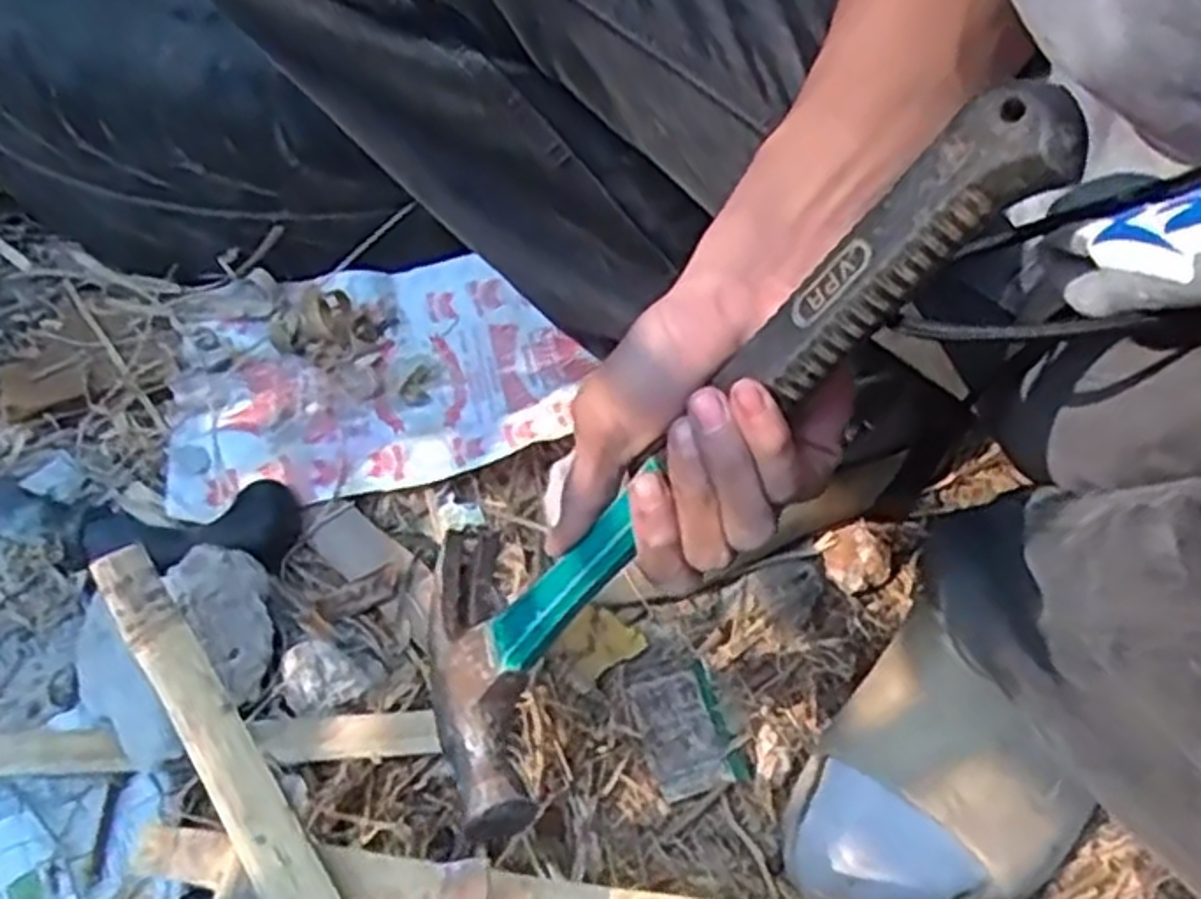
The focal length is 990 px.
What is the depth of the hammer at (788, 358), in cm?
35.4
